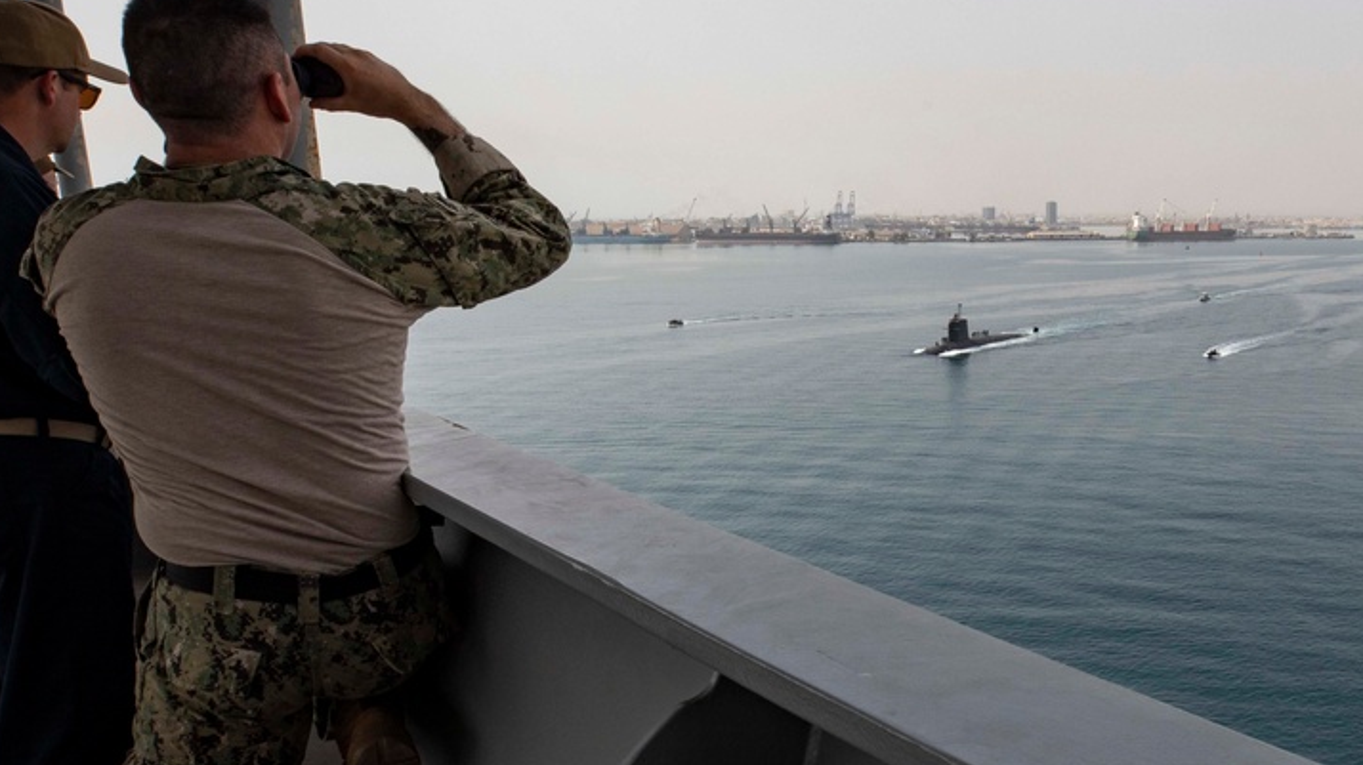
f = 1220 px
* **the black belt @ (294,582)_width (m):** 0.04
* **the tan baseball cap @ (23,39) or the camouflage trouser @ (245,744) in front:** camouflage trouser
* **the man in navy blue coverall @ (12,479)/the black belt @ (294,582) closer to camera:** black belt
